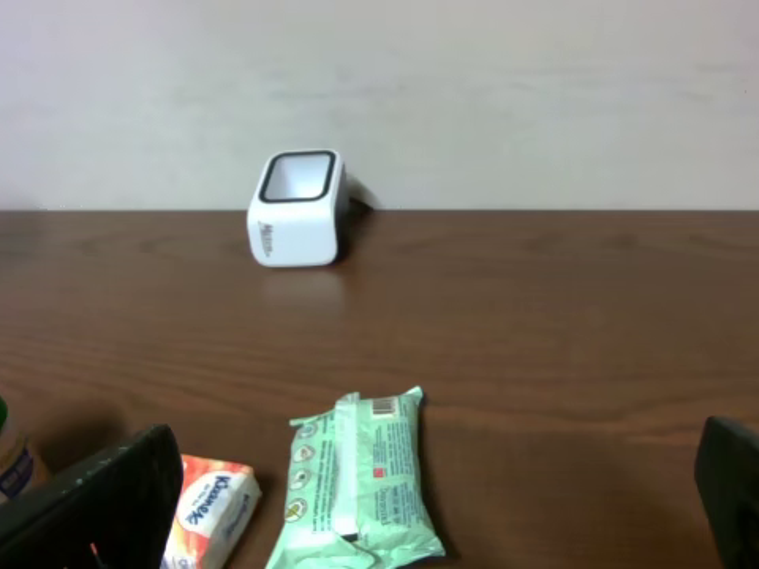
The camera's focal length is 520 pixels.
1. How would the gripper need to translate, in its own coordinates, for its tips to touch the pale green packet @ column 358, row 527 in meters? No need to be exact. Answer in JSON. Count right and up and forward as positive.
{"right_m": -0.03, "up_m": -0.13, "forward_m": 0.10}
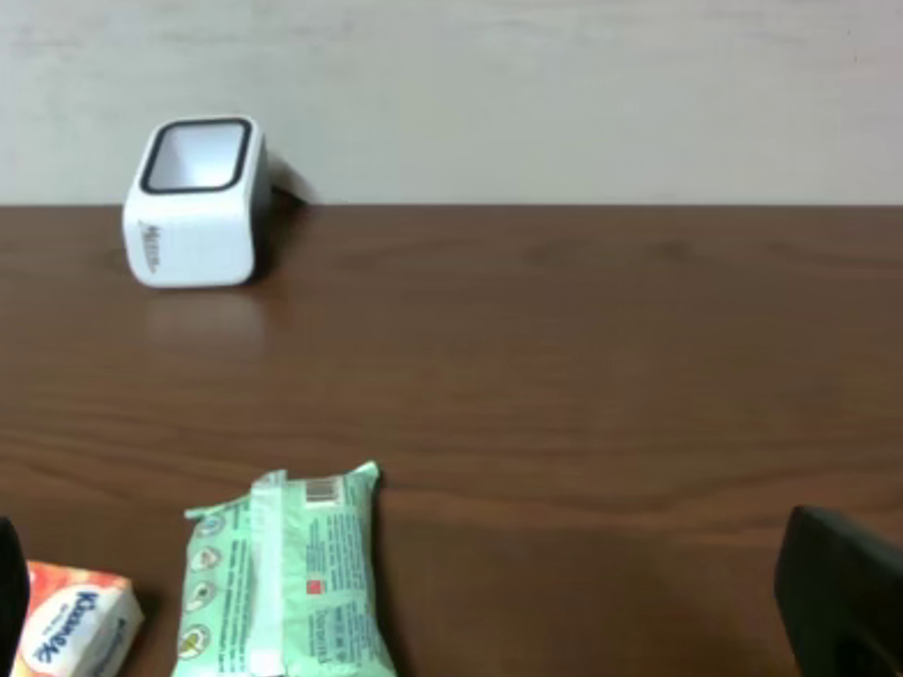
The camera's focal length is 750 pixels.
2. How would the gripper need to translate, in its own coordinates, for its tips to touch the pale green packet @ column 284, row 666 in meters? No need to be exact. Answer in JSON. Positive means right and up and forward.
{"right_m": -0.03, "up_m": -0.13, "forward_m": 0.10}
